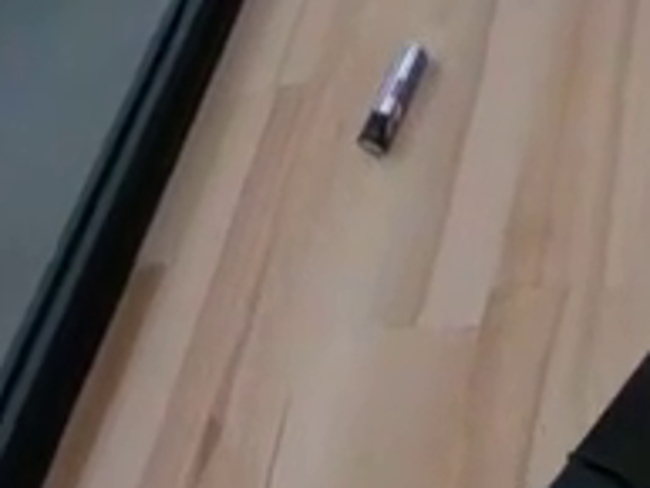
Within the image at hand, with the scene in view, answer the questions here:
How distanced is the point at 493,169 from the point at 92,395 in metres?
0.161

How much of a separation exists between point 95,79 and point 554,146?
1880 mm

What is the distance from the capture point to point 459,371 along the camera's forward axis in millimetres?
323

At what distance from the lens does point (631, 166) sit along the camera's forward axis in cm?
32.2

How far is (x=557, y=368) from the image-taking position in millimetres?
304

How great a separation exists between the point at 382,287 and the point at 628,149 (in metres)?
0.090

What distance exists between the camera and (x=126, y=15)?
219.9cm

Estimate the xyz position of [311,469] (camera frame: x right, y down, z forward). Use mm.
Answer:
(-2, 66, 338)

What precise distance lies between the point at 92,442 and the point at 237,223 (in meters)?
0.087

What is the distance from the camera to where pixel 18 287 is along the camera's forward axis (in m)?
1.935

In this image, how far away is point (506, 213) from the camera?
1.121ft

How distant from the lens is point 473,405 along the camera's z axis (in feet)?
1.032

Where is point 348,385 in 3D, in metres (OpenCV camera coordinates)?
(0.008, 0.043, 0.345)

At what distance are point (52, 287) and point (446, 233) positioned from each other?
0.151m

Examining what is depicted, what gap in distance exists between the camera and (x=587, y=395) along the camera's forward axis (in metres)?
0.294

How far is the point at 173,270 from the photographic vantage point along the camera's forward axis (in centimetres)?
42.0

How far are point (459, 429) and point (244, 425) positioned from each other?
0.257 feet

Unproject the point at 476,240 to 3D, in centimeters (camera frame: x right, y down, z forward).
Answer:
(4.8, -0.1, 34.4)
